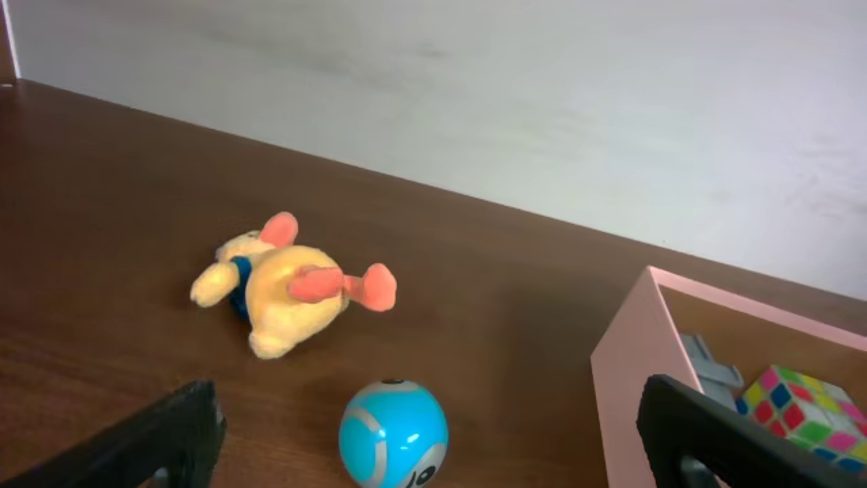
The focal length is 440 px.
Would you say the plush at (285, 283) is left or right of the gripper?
left
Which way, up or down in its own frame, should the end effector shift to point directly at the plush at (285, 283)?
down
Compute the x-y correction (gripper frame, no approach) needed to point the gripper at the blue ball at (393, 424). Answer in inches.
left by 0.8 in, down by 4.0 in
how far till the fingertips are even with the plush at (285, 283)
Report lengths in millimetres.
167 mm
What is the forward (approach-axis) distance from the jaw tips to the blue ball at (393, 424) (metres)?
0.084 m
